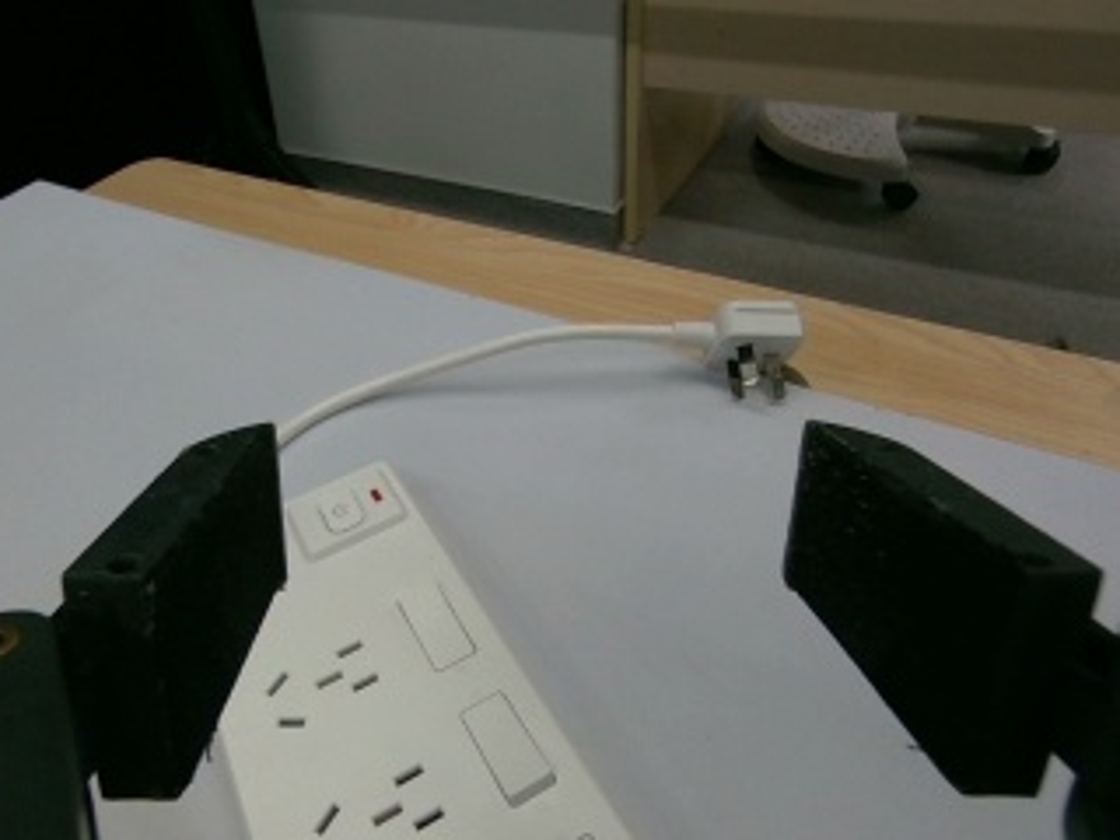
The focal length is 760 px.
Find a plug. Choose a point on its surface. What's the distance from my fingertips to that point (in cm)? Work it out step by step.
Where the fingertips would meet: pixel (530, 478), depth ≈ 11.2 cm
Plug: pixel (757, 323), depth ≈ 31.3 cm
Forward = object depth − fingertip depth = 31.3 − 11.2 = 20.1 cm
Right of the fingertips ≈ 11.0 cm
Down from the fingertips ≈ -4.9 cm
Total distance = √(forward² + right² + down²) = √(20.1² + 11.0² + (-4.9)²) = 23.4 cm
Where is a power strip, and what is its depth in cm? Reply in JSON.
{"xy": [393, 736], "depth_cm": 20.9}
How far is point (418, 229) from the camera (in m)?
0.51
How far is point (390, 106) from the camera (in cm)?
166.7
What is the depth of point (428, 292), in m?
0.41
